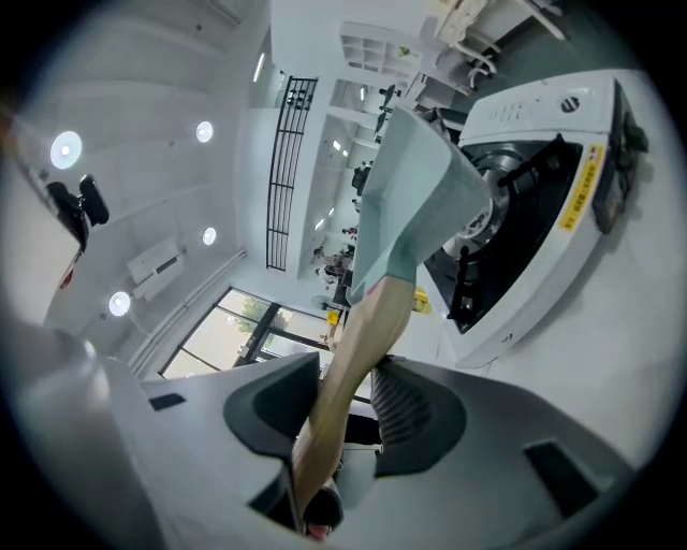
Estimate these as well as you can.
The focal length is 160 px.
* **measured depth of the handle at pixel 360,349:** 0.076 m
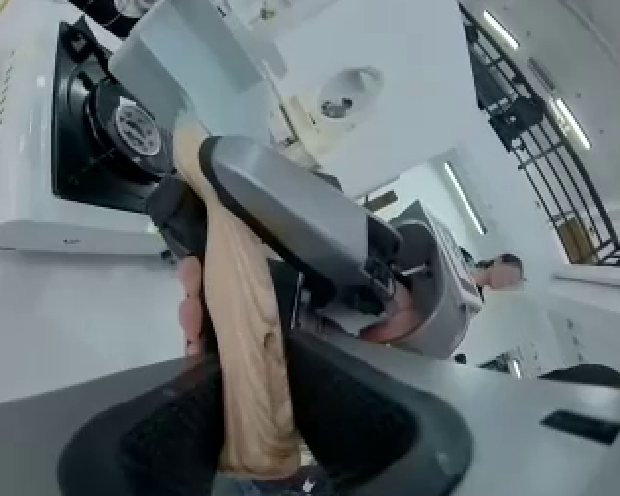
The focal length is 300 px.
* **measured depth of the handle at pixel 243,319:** 0.099 m
